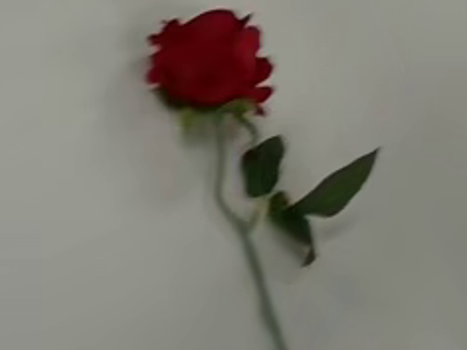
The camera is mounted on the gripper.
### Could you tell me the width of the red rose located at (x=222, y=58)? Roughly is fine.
Best guess: 8 cm.

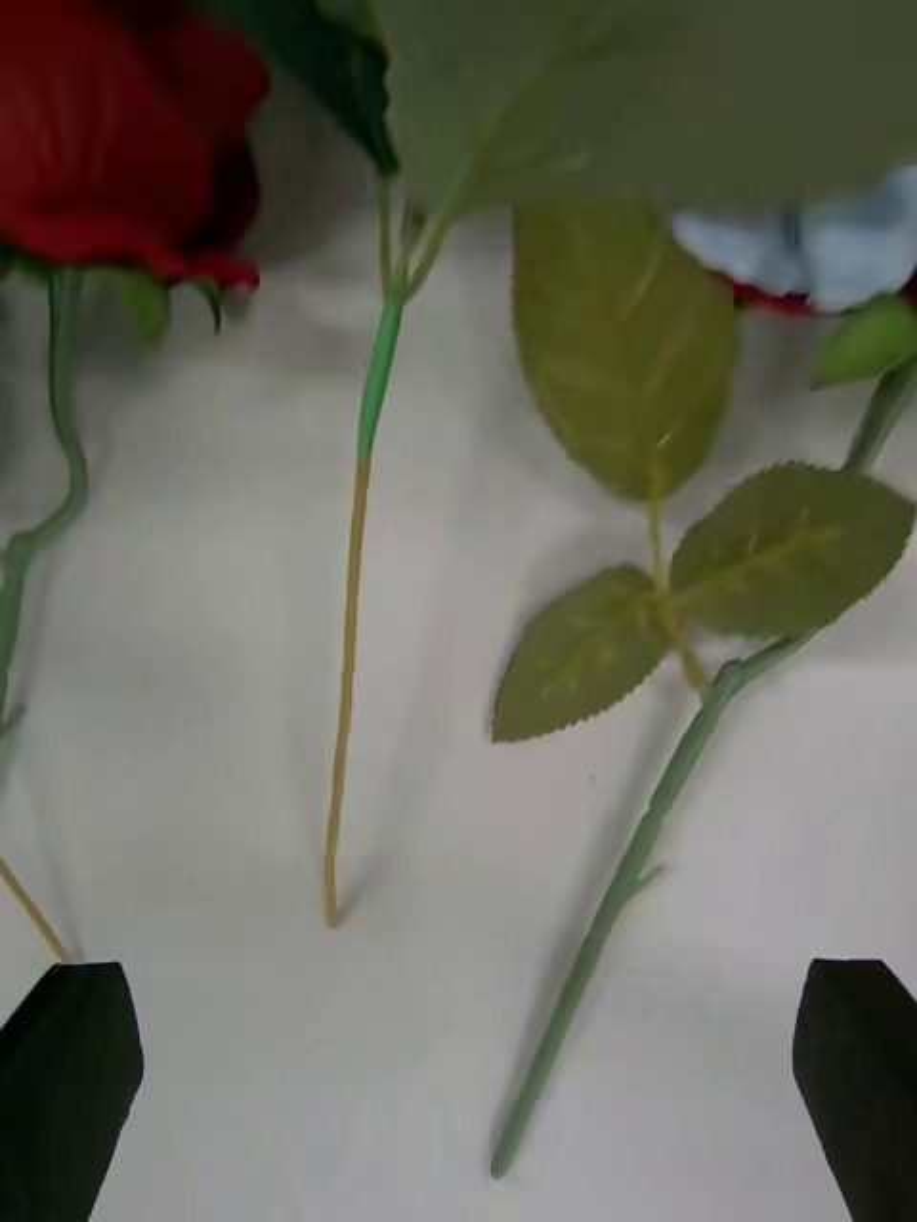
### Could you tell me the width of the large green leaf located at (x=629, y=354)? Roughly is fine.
Best guess: 4 cm.

